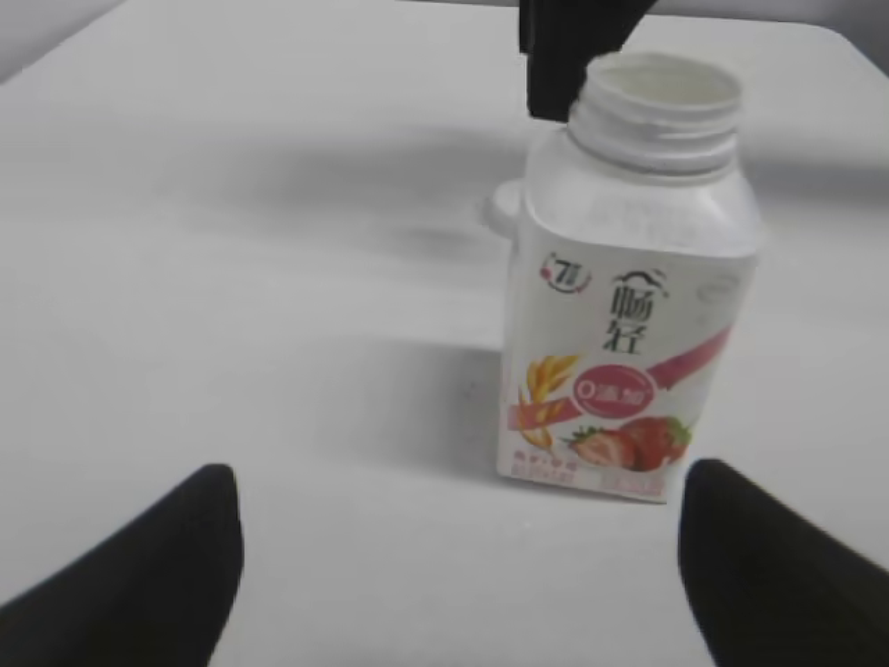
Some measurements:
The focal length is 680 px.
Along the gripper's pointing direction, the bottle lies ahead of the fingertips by 7.5 centimetres.
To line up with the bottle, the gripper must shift right.
